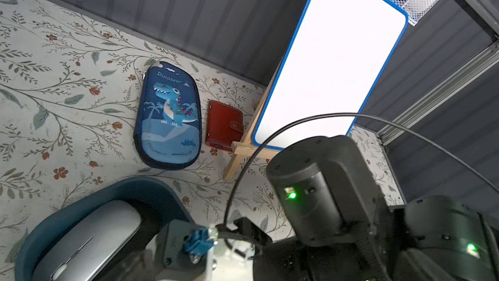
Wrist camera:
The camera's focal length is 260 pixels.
Does the blue dinosaur-print case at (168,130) sit on the left-hand side of the gripper in this picture?
Yes

Is the mouse located on the left relative to the gripper in this image?
Yes

Still short of the mouse after the jaws advance 12 inches straight ahead?
No

